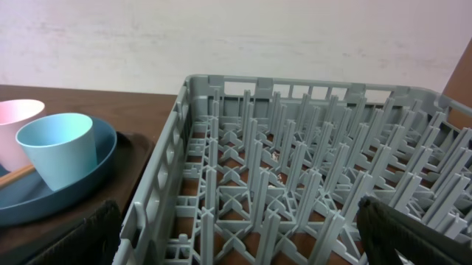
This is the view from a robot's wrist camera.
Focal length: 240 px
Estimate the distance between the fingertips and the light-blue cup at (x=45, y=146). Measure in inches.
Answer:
10.2 inches
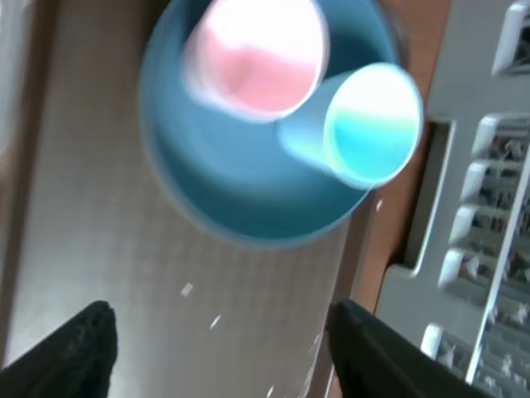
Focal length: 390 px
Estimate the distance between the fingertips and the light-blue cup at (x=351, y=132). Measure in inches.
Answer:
9.1 inches
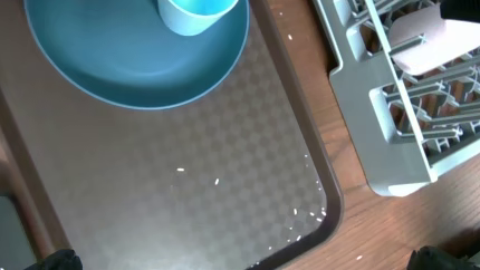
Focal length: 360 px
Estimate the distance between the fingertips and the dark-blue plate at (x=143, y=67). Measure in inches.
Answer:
12.5 inches
